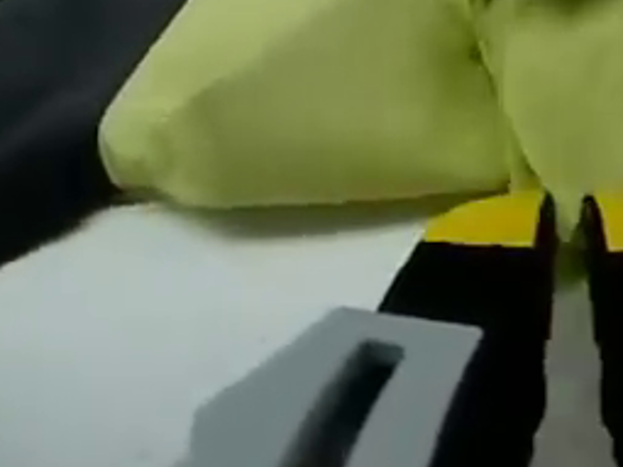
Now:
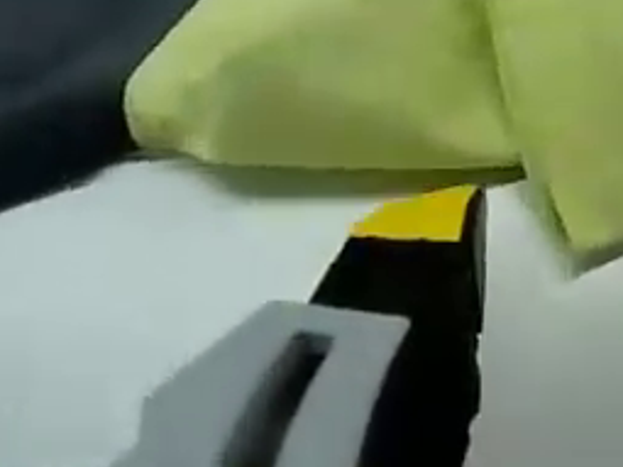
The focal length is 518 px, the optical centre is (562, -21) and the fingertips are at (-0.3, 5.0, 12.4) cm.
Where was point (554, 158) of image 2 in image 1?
[549, 174]
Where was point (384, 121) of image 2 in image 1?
[369, 144]
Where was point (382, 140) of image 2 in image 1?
[367, 167]
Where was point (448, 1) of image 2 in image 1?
[437, 0]
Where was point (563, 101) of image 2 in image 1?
[567, 110]
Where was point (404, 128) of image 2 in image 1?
[390, 151]
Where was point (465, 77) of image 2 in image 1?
[456, 87]
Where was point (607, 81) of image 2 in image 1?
[605, 83]
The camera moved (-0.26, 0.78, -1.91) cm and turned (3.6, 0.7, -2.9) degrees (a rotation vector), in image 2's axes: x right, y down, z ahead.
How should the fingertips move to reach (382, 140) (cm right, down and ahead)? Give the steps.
Match in image 1: (367, 167)
Lens distortion: too large to triangulate
Depth ≈ 13.5 cm
Right of the camera ≈ -5.1 cm
Down from the camera ≈ 4.5 cm
Offset = (right, down, depth) - fingertips = (-5.1, 4.5, 13.5) - (-0.3, 5.0, 12.4) = (-4.8, -0.5, 1.1) cm
Between the fingers? maybe
